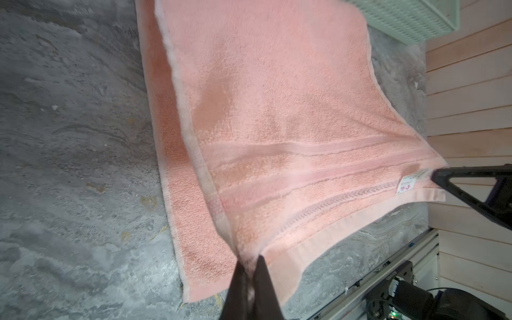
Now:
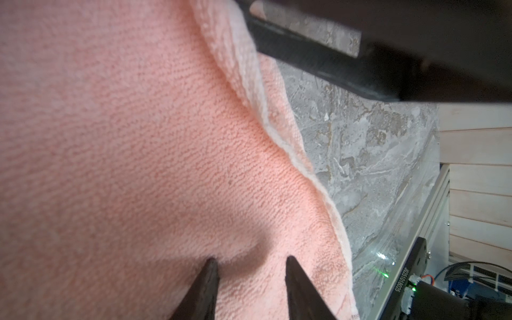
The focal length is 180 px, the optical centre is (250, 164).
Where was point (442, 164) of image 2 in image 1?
[431, 228]
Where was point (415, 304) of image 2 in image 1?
[398, 292]
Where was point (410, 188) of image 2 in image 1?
[402, 216]
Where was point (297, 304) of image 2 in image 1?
on the gripper
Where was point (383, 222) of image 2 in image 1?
[381, 218]
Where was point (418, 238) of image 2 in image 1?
[406, 258]
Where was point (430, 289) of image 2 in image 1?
[410, 285]
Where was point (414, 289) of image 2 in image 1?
[398, 283]
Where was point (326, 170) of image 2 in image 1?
hidden
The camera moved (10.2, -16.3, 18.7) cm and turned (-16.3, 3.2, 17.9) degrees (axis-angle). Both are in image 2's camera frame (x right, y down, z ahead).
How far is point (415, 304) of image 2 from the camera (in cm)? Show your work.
Same point in image 1: (398, 292)
Lens distortion: small, but non-square pixels can throw off triangulation
Estimated depth ~ 26.7 cm
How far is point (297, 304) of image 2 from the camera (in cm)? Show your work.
Same point in image 1: it moves with the camera, so can't triangulate
Estimated depth ~ 7.3 cm
